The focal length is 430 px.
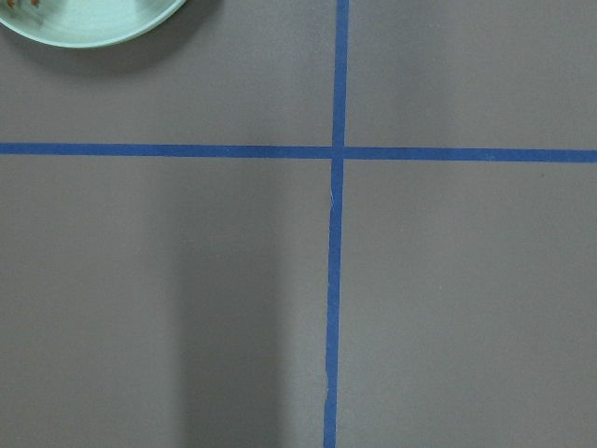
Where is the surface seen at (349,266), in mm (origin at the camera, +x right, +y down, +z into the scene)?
(43, 37, 362)

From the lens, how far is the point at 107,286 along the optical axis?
0.374 meters

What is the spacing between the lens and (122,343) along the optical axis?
375mm

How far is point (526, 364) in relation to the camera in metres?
0.354

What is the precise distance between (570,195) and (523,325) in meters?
0.112

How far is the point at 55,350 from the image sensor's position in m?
0.378

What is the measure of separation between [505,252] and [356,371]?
157mm

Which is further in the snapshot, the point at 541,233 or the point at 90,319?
the point at 90,319

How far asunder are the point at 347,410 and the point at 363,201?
0.177 meters

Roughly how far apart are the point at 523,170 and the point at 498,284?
95 millimetres

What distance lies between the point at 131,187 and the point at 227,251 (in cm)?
10.0

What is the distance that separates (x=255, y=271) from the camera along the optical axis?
0.366 meters

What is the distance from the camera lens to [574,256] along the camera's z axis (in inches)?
13.78

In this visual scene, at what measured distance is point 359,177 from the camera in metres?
0.360

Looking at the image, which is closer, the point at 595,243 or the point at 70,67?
the point at 595,243

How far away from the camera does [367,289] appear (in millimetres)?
361

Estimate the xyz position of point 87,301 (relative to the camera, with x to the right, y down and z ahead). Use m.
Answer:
(-0.185, 0.069, 0.376)

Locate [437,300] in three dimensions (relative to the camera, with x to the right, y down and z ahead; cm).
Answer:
(11.5, 6.5, 35.8)

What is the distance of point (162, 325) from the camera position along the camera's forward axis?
0.372 m

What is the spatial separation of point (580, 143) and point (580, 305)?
0.132 meters
